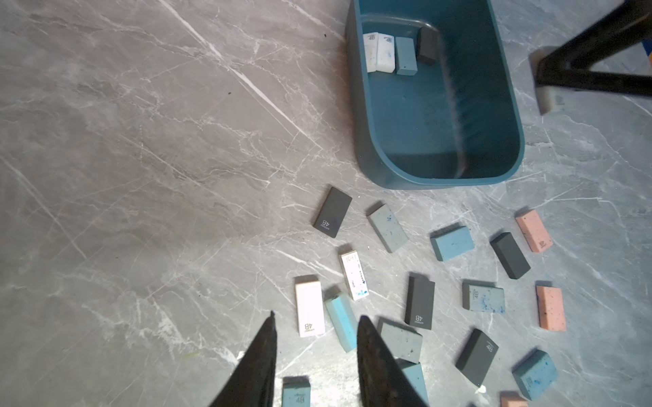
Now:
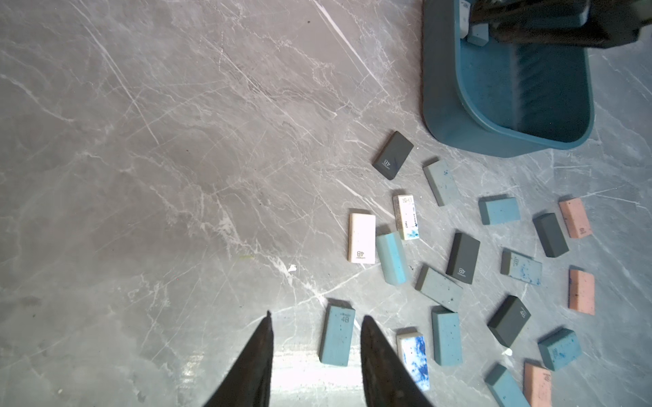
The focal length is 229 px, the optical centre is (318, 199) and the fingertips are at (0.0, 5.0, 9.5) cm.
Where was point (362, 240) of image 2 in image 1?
[307, 313]
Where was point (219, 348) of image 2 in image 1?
out of view
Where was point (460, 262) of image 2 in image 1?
[416, 309]
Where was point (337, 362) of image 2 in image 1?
out of view
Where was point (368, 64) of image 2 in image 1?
[297, 122]
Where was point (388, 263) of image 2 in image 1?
[340, 329]
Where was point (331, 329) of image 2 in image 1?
out of view
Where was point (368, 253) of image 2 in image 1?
[317, 324]
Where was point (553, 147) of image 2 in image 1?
[485, 184]
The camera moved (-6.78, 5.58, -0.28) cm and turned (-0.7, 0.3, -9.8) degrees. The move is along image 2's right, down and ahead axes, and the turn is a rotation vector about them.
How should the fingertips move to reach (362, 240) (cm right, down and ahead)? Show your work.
In image 1: (307, 313)
Lens distortion: small
Corrected for the turn = (307, 313) rotated by (0.7, -0.3, 9.8) degrees = (287, 306)
Parallax in x = 287 - 362 = -75 px
Pixels from centre = 287 - 318 = -31 px
Depth = (focal length × move right - pixels from centre × move ahead) / parallax = (229 × (-6.78) - (-31) × (-0.28)) / (-75) = (-1552.62 - 8.68) / (-75) = -1561.3 / (-75) = 20.8 cm
Right of the camera ≈ 3.9 cm
Down from the camera ≈ 3.5 cm
From the fingertips = (right, down, depth) - fingertips = (3.9, 3.5, 20.8) - (0.0, 5.0, 9.5) = (3.9, -1.5, 11.3) cm
Between the fingers? no
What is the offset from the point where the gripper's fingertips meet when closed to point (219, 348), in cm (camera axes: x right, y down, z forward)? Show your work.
In image 1: out of view, so can't triangulate
Depth ≈ 18.8 cm
Right of the camera ≈ -8.2 cm
Down from the camera ≈ 11.5 cm
From the fingertips = (right, down, depth) - fingertips = (-8.2, 11.5, 18.8) - (0.0, 5.0, 9.5) = (-8.2, 6.5, 9.3) cm
Between the fingers? no
